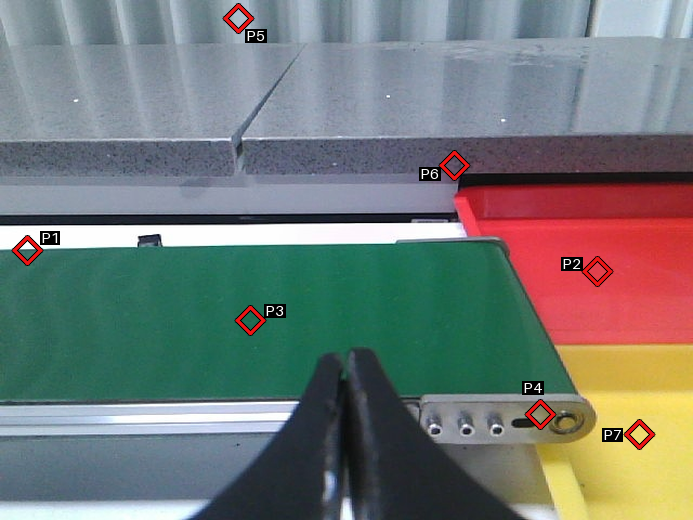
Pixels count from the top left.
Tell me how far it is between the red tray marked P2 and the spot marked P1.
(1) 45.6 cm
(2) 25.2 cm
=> 1
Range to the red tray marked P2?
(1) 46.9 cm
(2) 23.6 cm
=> 1
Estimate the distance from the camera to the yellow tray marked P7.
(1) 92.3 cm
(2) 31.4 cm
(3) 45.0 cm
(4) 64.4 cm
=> 2
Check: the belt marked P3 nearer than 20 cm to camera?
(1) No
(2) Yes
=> 1
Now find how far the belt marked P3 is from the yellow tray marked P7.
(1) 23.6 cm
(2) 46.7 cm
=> 1
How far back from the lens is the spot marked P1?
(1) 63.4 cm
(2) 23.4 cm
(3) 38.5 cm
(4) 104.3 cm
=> 3
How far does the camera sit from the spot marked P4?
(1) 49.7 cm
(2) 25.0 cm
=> 2
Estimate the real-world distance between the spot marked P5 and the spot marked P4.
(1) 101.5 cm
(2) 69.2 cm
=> 1
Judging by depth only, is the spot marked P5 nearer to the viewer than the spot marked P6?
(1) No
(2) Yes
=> 1
